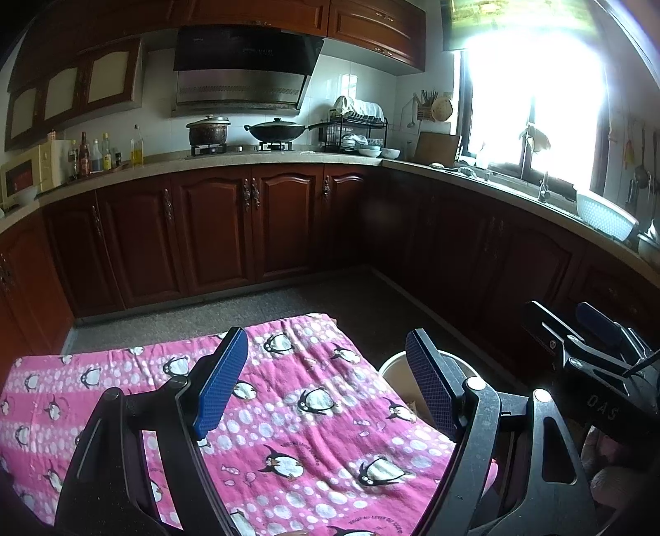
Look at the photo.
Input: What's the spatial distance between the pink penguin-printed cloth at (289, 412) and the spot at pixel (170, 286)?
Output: Roughly 1169 millimeters in a straight line.
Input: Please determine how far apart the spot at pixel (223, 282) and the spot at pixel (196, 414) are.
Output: roughly 1375 millimeters
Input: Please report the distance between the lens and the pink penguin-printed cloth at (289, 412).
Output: About 318 millimeters.
